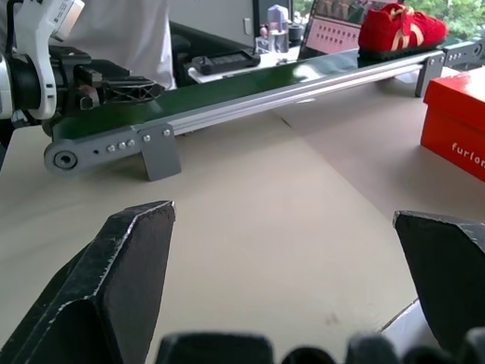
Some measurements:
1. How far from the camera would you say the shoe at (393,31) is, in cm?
46.7
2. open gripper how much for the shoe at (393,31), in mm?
66
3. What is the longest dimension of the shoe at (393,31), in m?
0.109
